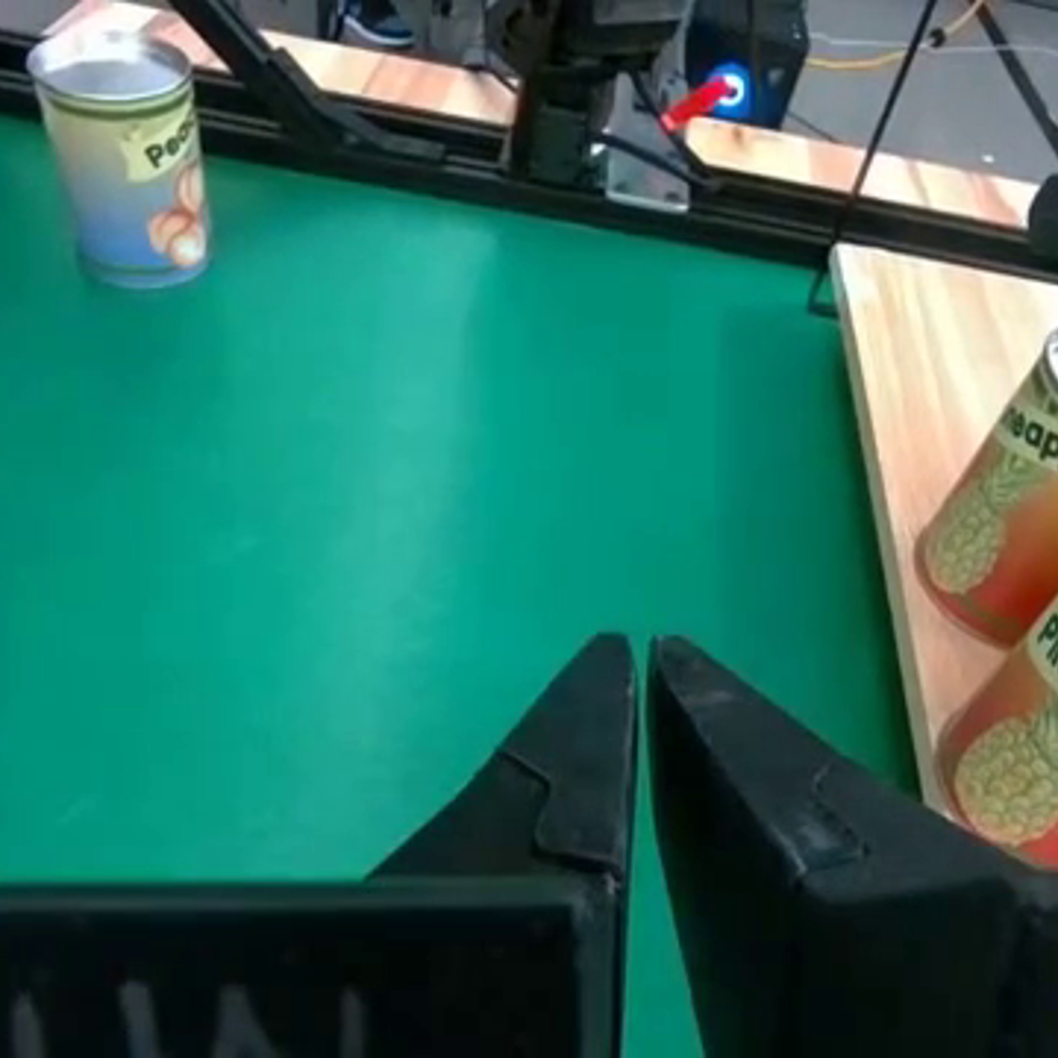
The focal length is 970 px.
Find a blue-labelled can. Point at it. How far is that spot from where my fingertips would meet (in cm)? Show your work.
Where the fingertips would meet: at (660, 692), depth ~ 10.9 cm
Blue-labelled can: at (113, 77), depth ~ 41.6 cm
Ahead = object depth - fingertip depth = 41.6 - 10.9 = 30.7 cm
Right of the fingertips ~ -20.8 cm
Down from the fingertips ~ -21.5 cm
Straight-line distance = sqrt(ahead**2 + right**2 + down**2) = sqrt(30.7**2 + (-20.8)**2 + (-21.5)**2) = 42.9 cm
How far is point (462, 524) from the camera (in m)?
0.41
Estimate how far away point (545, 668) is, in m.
0.37
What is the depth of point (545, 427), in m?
0.46
